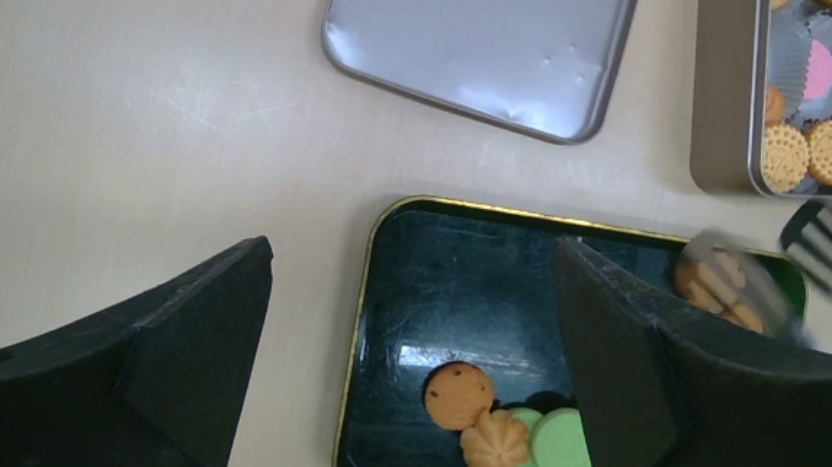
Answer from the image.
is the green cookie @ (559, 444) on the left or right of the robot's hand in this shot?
right
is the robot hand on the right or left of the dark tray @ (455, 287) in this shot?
left
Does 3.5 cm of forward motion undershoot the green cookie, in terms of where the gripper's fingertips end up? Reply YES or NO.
NO
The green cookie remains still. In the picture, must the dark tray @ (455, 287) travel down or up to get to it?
down
